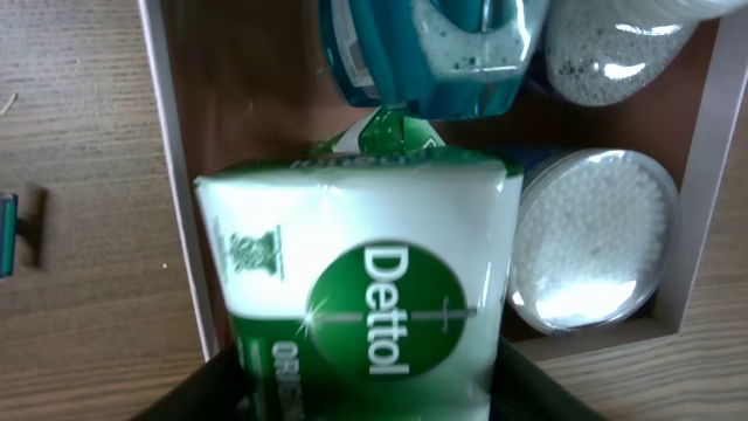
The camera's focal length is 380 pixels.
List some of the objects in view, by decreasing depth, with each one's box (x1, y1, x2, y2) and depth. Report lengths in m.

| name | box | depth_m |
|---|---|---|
| cardboard box | [140, 0, 748, 360] | 0.183 |
| green packet | [311, 108, 445, 156] | 0.117 |
| green packet | [195, 146, 522, 421] | 0.064 |

